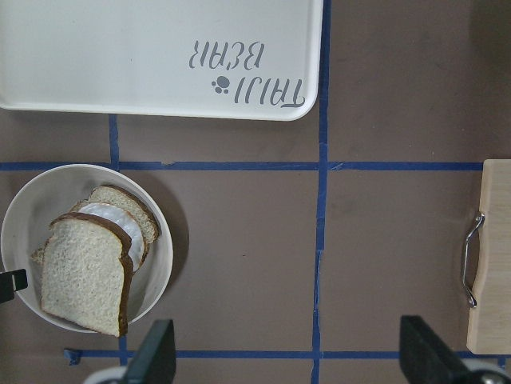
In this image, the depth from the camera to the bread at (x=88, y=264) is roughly 408 millimeters.
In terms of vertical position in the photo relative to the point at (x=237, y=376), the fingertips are further up.
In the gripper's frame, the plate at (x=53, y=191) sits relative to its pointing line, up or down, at 28 millimeters up.
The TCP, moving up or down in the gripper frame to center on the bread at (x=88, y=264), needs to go 49 millimeters down.
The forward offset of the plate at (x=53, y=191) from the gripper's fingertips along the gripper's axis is 275 millimeters.
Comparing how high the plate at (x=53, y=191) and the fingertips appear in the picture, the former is higher.
